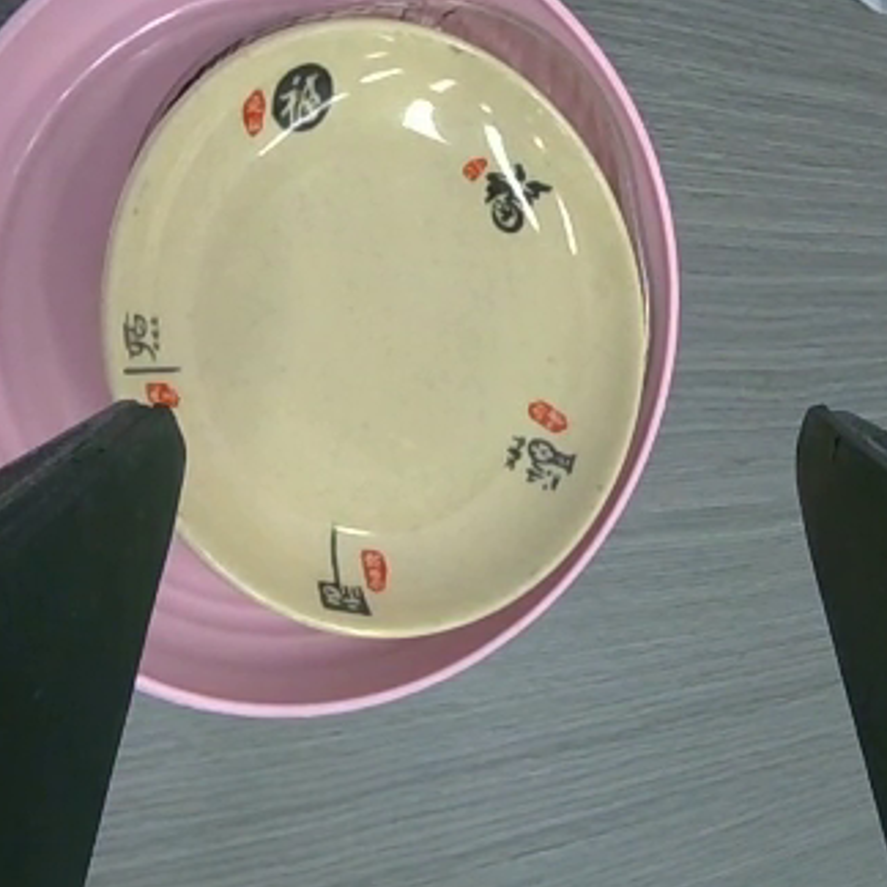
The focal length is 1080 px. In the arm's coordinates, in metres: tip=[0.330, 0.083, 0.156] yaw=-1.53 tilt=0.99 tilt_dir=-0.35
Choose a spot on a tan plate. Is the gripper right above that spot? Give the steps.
Tan plate: pixel (376, 280)
Where the gripper would land: (234, 373)
Offset right in the image: about 0.039 m
Offset up in the image: about 0.022 m
Image right, in the arm's axes = (cos(yaw), sin(yaw)) = (cos(-1.53), sin(-1.53)) = (0.041, -0.999)
Image up, in the arm's axes = (-sin(yaw), cos(yaw)) = (0.999, 0.041)
Move = offset right * image right + offset up * image up = 0.039 * (0.041, -0.999) + 0.022 * (0.999, 0.041) = (0.024, -0.038) m
New position = tip + move = (0.330, 0.083) + (0.024, -0.038) = (0.354, 0.045) m
Length of the move = sqrt(0.024^2 + (-0.038)^2) = 0.045 m
Lined up (within 0.02 m)? 0.045 >= 0.02, so no
